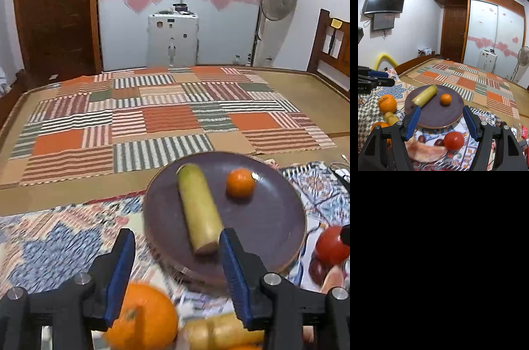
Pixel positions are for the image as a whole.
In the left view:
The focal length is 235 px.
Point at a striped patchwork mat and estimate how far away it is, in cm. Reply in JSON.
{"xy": [162, 127], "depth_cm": 75.8}
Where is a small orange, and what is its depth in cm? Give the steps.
Location: (240, 182)
Endpoints: (239, 200), (241, 168)
Size in pixels = sqrt((241 - 239)**2 + (200 - 168)**2) = 32 px
Real size ~ 4.0 cm
Depth = focal length * real size / size in pixels = 235 * 4.0 / 32 = 29.4 cm
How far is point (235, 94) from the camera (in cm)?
97.9
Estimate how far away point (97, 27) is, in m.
1.54
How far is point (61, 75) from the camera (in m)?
2.24
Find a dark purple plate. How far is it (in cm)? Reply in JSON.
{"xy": [273, 223], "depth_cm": 26.4}
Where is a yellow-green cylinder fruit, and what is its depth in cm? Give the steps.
Location: (199, 209)
Endpoints: (183, 212), (215, 204)
Size in pixels = sqrt((215 - 183)**2 + (212 - 204)**2) = 33 px
Real size ~ 3.5 cm
Depth = focal length * real size / size in pixels = 235 * 3.5 / 33 = 24.9 cm
